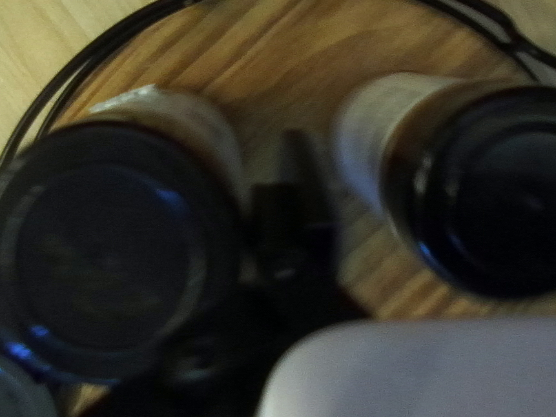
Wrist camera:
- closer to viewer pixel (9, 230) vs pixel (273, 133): pixel (9, 230)
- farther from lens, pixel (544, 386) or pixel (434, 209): pixel (434, 209)
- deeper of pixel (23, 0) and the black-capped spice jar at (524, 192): pixel (23, 0)
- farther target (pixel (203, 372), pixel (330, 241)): pixel (330, 241)
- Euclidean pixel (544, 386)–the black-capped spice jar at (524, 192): 7.1cm
